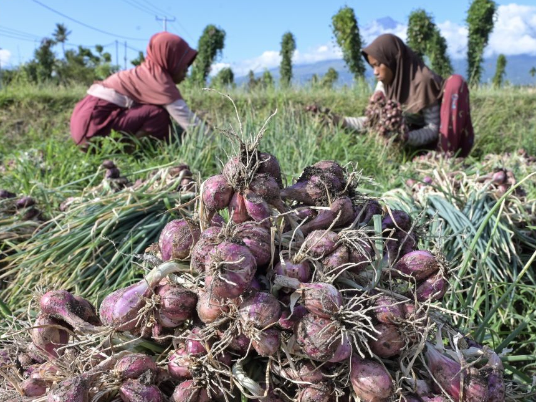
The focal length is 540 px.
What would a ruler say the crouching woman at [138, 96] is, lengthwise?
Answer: 3.1 ft
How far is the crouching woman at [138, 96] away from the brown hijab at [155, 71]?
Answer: 0.7 ft
